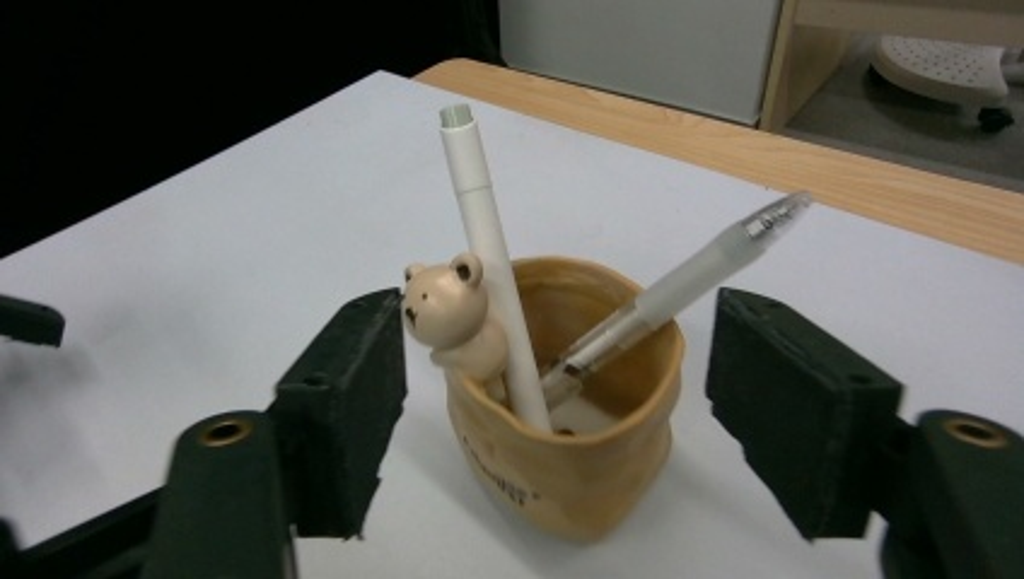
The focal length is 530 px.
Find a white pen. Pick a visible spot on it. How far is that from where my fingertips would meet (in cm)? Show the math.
Where the fingertips would meet: at (552, 319), depth ≈ 11.2 cm
White pen: at (747, 235), depth ≈ 13.3 cm
Ahead = object depth − fingertip depth = 13.3 − 11.2 = 2.1 cm
Right of the fingertips ≈ 5.1 cm
Down from the fingertips ≈ -2.0 cm
Straight-line distance = √(ahead² + right² + down²) = √(2.1² + 5.1² + (-2.0)²) = 5.9 cm
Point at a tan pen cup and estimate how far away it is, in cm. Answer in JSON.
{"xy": [571, 476], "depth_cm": 15.1}
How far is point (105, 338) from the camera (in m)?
0.31
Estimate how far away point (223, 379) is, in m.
0.28
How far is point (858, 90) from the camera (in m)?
1.53
